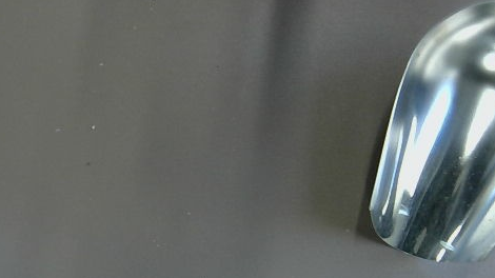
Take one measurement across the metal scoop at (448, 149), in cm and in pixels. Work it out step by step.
Actual size ≈ 13.7 cm
Opposite edges: (448, 18), (448, 260)
Apparent size = 260 - 18 = 242 px
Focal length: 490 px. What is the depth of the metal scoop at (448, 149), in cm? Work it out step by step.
Depth = focal length × actual size / apparent size = 490 × 13.7 / 242 = 27.7 cm
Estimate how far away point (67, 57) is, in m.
0.330
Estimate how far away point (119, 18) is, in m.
0.328
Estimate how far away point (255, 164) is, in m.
0.310
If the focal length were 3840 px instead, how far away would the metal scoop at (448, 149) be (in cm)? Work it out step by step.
Depth = focal length × actual size / apparent size = 3840 × 13.7 / 242 = 217.4 cm
